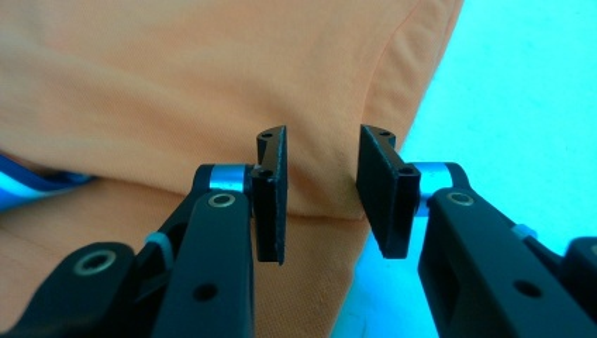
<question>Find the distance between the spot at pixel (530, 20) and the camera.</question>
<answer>17.6 centimeters</answer>
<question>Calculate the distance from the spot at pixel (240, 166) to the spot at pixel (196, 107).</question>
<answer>5.2 centimeters</answer>
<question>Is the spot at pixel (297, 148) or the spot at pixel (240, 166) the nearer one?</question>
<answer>the spot at pixel (240, 166)</answer>
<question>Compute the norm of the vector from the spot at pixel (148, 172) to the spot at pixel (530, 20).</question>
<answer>21.8 centimeters</answer>
